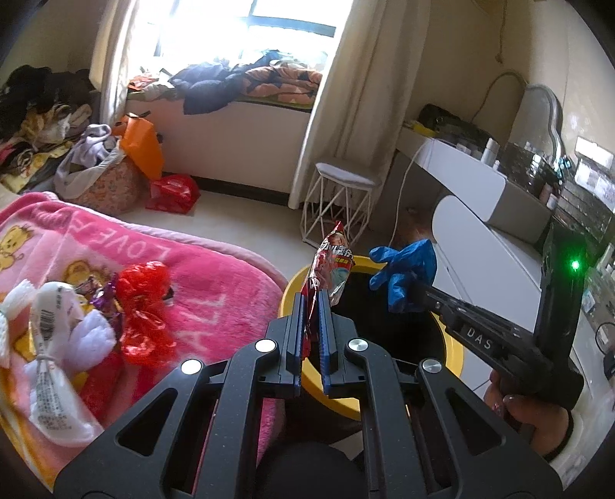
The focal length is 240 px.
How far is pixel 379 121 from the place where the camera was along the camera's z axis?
1153 mm

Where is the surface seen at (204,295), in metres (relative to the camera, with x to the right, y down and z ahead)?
(-0.136, 0.068, 0.287)

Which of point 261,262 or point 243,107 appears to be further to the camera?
point 243,107

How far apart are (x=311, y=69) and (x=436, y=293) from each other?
144.1cm

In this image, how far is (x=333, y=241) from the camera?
0.157 metres

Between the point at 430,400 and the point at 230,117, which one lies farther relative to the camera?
the point at 230,117

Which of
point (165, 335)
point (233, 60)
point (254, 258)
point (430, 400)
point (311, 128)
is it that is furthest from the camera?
point (233, 60)

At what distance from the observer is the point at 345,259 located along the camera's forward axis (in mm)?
153

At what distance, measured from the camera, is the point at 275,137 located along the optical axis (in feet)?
4.334

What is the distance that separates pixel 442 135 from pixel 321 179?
0.698 meters

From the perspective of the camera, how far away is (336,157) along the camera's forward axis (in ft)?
4.152

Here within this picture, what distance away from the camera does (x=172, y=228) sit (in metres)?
1.148

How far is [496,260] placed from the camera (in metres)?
0.445

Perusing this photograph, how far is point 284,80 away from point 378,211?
101.3 cm

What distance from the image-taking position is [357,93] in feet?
3.478

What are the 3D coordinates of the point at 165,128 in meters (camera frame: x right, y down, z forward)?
(-0.960, -0.780, 1.246)

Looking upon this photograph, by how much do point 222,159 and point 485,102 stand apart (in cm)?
171.9

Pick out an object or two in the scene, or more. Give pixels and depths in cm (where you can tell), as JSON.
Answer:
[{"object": "yellow trash bin", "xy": [457, 354], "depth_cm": 26.0}, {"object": "white dresser", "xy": [511, 245], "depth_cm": 44.1}, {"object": "small purple wrapper", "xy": [105, 297]}, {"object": "red snack wrapper", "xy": [330, 268], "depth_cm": 14.4}, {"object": "pink blanket", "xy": [215, 276], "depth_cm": 31.6}, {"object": "crumpled blue glove", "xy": [404, 275], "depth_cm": 20.6}]
